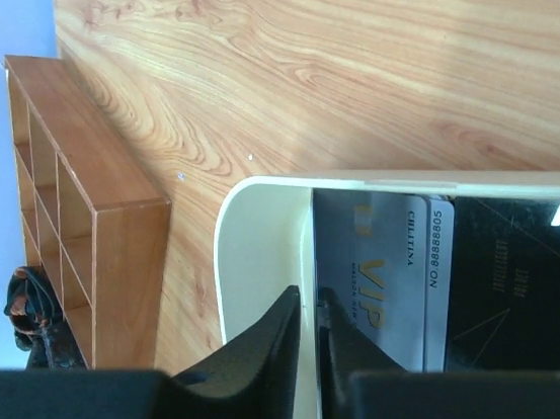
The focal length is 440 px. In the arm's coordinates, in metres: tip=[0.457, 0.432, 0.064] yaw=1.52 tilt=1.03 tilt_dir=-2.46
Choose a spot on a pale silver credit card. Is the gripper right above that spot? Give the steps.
Pale silver credit card: at (369, 223)
Going straight down, the gripper lands at: (360, 284)
Gap right in the image ≈ 0.004 m
Gap up in the image ≈ 0.024 m
Image right, in the arm's axes = (cos(yaw), sin(yaw)) = (cos(1.52), sin(1.52)) = (0.051, 0.999)
Image up, in the arm's axes = (-sin(yaw), cos(yaw)) = (-0.999, 0.051)
Move = gap right × image right + gap up × image up = 0.004 × (0.051, 0.999) + 0.024 × (-0.999, 0.051) = (-0.024, 0.005) m
Goal = tip + move = (0.457, 0.432) + (-0.024, 0.005) = (0.433, 0.437) m
Distance to move = √((-0.024)² + 0.005²) = 0.025 m
Lined up (within 0.02 m)? 0.025 ≥ 0.02, so no
